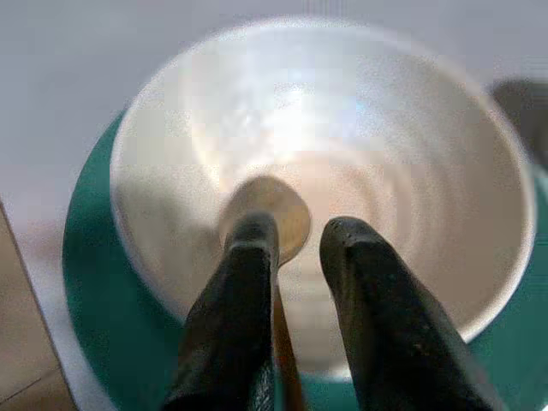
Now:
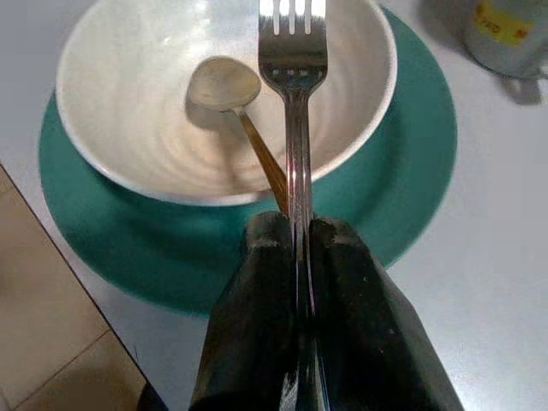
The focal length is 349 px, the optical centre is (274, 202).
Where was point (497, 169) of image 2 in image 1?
out of view
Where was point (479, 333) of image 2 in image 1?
out of view
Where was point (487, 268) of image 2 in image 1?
out of view
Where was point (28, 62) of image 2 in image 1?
[59, 83]
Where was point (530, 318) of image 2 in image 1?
out of view
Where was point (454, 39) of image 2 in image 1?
[533, 152]
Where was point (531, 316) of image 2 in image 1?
out of view
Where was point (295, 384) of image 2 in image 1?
on the gripper
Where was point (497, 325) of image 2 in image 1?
out of view
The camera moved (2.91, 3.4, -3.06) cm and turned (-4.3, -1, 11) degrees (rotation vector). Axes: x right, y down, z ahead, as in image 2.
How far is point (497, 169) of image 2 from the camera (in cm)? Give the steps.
In image 1: out of view, so can't triangulate
Depth by eye ≈ 19.2 cm
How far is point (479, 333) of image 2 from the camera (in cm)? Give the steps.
In image 1: out of view, so can't triangulate
Depth by eye ≈ 15.8 cm
